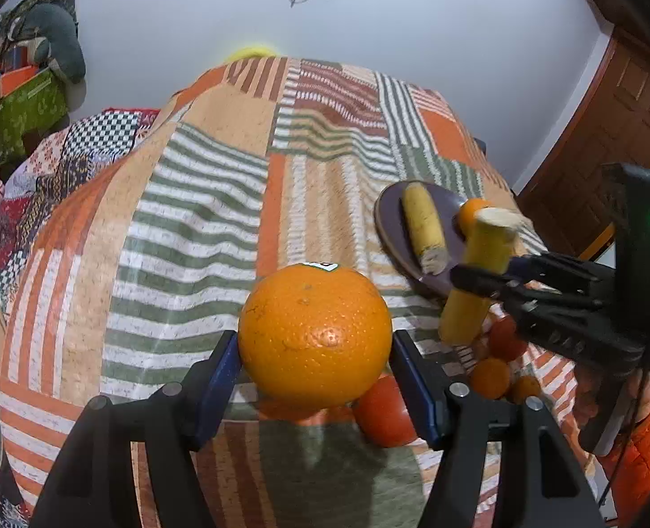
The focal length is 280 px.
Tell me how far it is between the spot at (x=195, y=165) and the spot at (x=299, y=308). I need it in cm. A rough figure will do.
about 23 centimetres
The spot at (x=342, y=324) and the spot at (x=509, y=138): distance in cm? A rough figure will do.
about 212 centimetres
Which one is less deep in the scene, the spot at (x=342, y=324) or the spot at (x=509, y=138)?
the spot at (x=342, y=324)
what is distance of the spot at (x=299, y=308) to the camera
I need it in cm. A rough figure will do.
about 10 centimetres
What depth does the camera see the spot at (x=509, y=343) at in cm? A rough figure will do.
about 21 centimetres
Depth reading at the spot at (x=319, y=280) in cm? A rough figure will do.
about 11 centimetres
